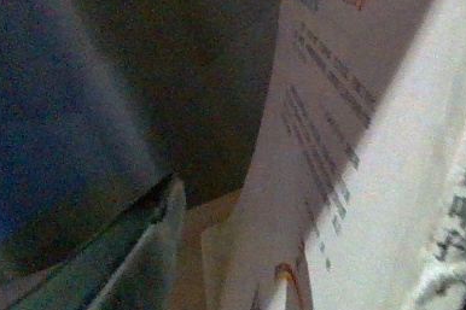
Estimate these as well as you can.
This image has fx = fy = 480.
The softcover book @ <419, 111> appears at a camera distance of 72 millimetres.
The gripper is lined up with the softcover book @ <419, 111> once it moves 9 millimetres to the right and 31 millimetres up.
